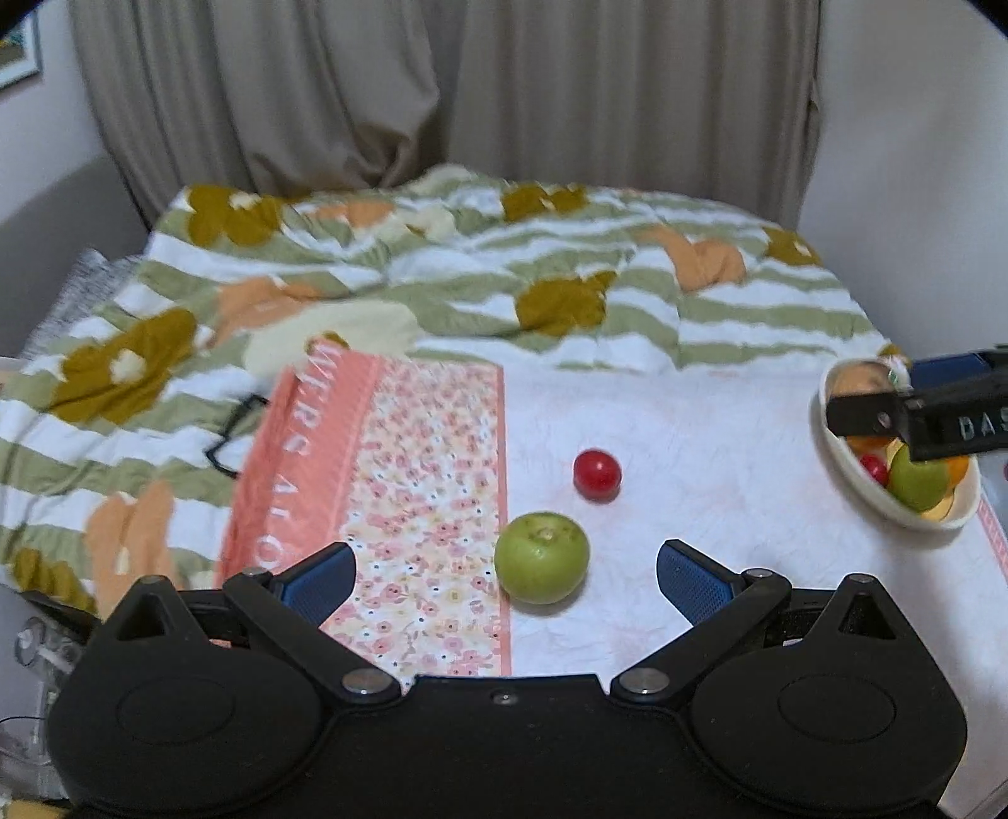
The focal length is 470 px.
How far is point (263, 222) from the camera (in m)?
0.807
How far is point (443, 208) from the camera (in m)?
0.978
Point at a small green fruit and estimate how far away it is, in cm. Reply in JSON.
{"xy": [540, 552], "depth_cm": 23.5}
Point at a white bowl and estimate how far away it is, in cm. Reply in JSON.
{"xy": [841, 453], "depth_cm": 29.2}
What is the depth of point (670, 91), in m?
1.003
